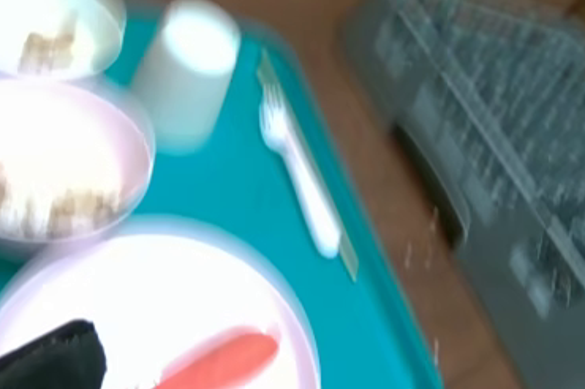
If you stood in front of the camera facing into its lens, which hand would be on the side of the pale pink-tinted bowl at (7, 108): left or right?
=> right
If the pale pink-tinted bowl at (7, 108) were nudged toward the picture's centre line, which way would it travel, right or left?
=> right
